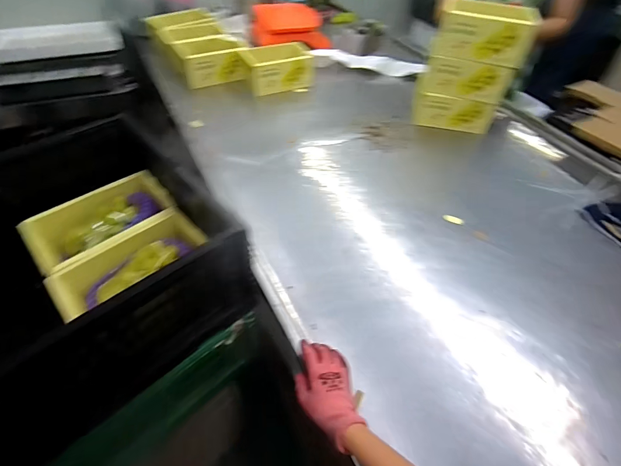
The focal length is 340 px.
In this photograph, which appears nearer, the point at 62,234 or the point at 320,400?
the point at 320,400

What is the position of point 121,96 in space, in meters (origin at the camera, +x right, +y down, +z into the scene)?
(-0.834, -0.605, 1.496)

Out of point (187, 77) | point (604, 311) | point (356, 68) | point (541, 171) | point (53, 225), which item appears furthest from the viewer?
point (356, 68)

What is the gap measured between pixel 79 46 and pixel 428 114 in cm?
143.9

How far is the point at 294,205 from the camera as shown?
3.119ft

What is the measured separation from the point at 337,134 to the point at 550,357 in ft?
2.780

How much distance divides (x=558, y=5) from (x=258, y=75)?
1211mm

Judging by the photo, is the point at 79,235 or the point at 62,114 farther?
the point at 62,114

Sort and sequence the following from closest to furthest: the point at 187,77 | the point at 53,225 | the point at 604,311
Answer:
the point at 53,225 < the point at 604,311 < the point at 187,77

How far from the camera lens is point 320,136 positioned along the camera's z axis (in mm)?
1148

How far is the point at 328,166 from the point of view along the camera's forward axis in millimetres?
1008

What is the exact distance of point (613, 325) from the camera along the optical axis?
0.646 metres

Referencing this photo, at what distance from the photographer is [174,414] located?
673 millimetres

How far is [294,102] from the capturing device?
1.265 m

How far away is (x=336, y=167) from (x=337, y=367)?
61.7 centimetres

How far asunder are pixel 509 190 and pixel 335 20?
4.331ft

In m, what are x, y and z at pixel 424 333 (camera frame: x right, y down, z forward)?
(0.216, 0.192, 0.645)

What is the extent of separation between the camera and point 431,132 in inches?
43.22

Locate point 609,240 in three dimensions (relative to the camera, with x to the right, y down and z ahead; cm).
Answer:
(68.1, 1.7, 77.3)

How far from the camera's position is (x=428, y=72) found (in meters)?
1.088

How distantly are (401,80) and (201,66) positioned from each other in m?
0.774

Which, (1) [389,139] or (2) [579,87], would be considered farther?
(2) [579,87]

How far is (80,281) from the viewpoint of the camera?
1.809 feet
